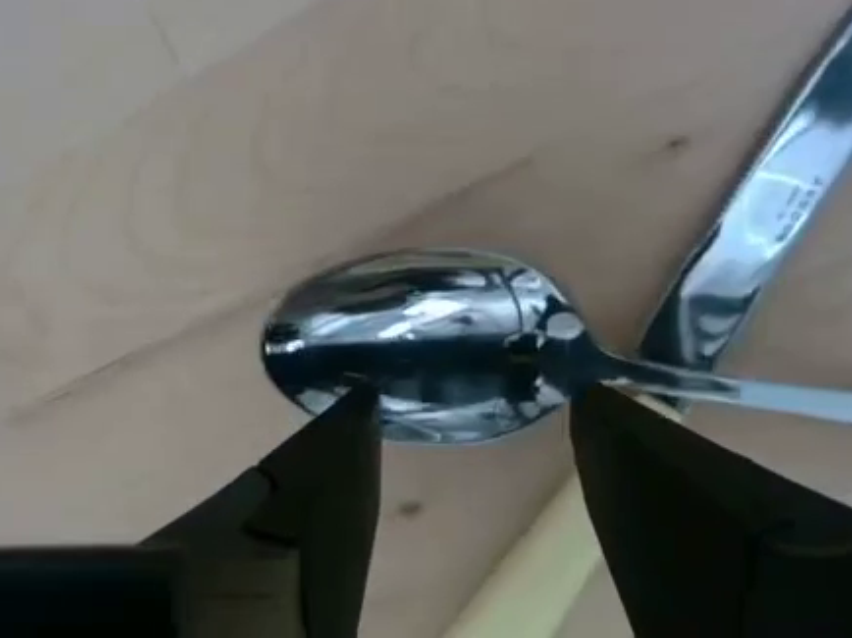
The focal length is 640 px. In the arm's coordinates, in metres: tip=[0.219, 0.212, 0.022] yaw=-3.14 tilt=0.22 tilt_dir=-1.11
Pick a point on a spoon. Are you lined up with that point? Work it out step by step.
Spoon: pixel (417, 342)
Spot straight below the gripper: (470, 393)
Offset right in the image ≈ -0.009 m
Offset up in the image ≈ 0.009 m
Image right, in the arm's axes = (cos(yaw), sin(yaw)) = (cos(-3.14), sin(-3.14)) = (-1.000, -0.002)
Image up, in the arm's axes = (-sin(yaw), cos(yaw)) = (0.002, -1.000)
Move = offset right × image right + offset up × image up = -0.009 × (-1.000, -0.002) + 0.009 × (0.002, -1.000) = (0.009, -0.009) m
Goal = tip + move = (0.219, 0.212) + (0.009, -0.009) = (0.228, 0.203) m
Distance to move = √(0.009² + (-0.009)²) = 0.013 m
Lined up (within 0.02 m)? 0.013 < 0.02, so yes
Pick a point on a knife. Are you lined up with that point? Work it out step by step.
Knife: pixel (799, 187)
Spot straight below the gripper: (470, 393)
Offset right in the image ≈ 0.065 m
Offset up in the image ≈ 0.037 m
Image right, in the arm's axes = (cos(yaw), sin(yaw)) = (cos(-3.14), sin(-3.14)) = (-1.000, -0.002)
Image up, in the arm's axes = (-sin(yaw), cos(yaw)) = (0.002, -1.000)
Move = offset right × image right + offset up × image up = 0.065 × (-1.000, -0.002) + 0.037 × (0.002, -1.000) = (-0.065, -0.037) m
Goal = tip + move = (0.219, 0.212) + (-0.065, -0.037) = (0.154, 0.175) m
Distance to move = √((-0.065)² + (-0.037)²) = 0.075 m
Lined up (within 0.02 m)? 0.075 ≥ 0.02, so no
